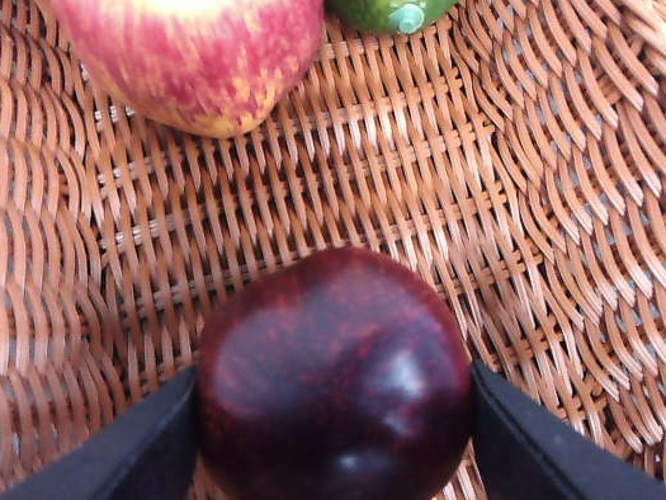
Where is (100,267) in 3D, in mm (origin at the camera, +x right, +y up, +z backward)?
(-70, -5, -174)

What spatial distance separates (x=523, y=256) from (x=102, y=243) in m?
0.129

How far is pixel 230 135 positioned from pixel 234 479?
103 millimetres

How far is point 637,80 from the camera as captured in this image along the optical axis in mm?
141

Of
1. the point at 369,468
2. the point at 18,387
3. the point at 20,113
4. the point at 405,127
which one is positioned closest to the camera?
the point at 369,468

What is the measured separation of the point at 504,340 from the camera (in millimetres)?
173

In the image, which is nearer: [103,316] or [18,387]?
[18,387]

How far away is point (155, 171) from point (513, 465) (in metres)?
0.137

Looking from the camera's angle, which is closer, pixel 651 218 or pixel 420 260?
pixel 651 218

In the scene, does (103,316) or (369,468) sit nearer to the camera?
(369,468)

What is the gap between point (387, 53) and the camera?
19.5 centimetres

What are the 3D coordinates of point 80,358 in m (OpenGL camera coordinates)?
(-0.068, -0.029, -0.156)

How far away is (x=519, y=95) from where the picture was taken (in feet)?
0.574

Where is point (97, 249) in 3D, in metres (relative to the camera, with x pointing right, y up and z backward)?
(-0.071, 0.000, -0.174)

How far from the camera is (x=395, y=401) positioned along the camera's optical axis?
0.097 metres

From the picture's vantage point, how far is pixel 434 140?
188mm

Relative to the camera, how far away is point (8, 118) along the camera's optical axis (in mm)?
162

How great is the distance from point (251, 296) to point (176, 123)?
0.235 ft

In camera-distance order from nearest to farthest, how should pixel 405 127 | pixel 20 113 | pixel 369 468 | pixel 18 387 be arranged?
1. pixel 369 468
2. pixel 18 387
3. pixel 20 113
4. pixel 405 127

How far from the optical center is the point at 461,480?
6.45 inches

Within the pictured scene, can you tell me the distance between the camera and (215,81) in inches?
5.65

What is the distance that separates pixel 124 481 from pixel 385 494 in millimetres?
41

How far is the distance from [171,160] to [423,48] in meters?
0.093
